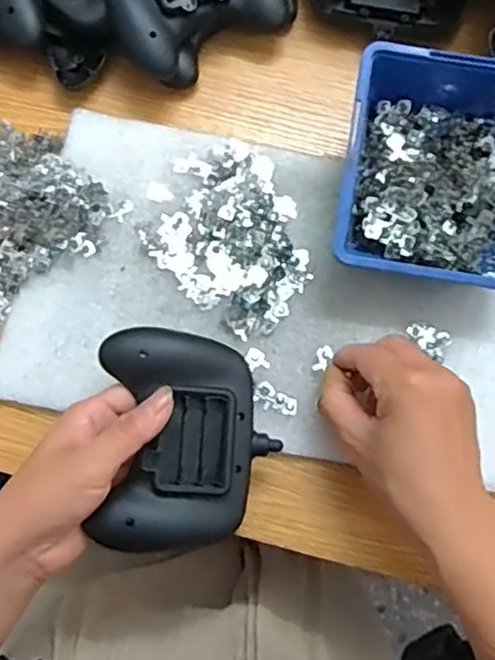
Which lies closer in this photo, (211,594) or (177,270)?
(177,270)

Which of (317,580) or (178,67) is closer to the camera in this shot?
(178,67)

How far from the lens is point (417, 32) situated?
1.546 feet

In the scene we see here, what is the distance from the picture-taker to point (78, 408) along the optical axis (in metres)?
0.343

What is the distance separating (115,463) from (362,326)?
18.9cm

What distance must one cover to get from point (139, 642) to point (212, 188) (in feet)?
1.015

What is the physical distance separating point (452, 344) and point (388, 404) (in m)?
0.108

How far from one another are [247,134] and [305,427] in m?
0.212

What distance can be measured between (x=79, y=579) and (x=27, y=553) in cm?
16.6

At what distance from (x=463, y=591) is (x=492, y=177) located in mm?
254

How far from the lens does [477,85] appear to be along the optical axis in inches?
16.59

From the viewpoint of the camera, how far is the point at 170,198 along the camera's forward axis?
16.97 inches

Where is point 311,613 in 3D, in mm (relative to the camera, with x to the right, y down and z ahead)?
(47, 211, 468)

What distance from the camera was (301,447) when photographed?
1.303ft

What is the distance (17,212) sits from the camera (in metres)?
0.412

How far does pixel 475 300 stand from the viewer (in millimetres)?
421

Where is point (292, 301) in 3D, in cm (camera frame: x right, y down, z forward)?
(3.0, -1.9, 41.9)

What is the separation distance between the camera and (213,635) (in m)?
0.417

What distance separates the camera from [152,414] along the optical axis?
12.84 inches

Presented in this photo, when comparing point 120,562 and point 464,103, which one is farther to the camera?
point 120,562

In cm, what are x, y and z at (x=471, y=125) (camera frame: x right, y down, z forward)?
(14.5, -13.2, 41.4)
